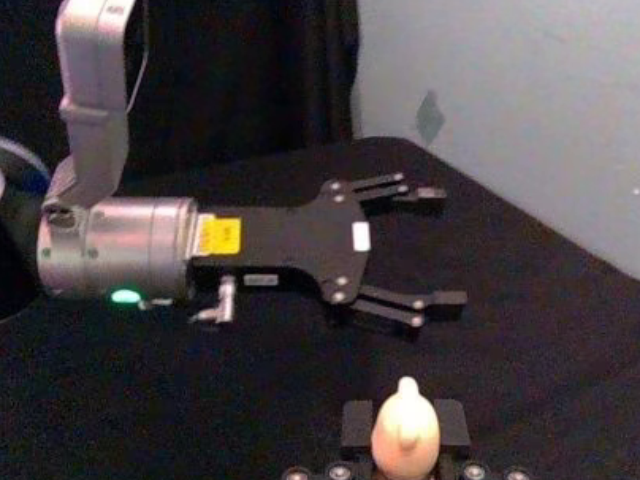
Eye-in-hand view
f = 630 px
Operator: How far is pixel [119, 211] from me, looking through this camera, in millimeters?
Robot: 333mm
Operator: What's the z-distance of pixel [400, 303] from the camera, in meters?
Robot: 0.325m
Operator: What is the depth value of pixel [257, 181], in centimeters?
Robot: 75.3cm
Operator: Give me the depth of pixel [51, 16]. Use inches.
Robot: 31.8in
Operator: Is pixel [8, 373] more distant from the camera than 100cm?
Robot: no
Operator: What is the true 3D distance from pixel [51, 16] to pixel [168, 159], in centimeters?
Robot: 23.9cm
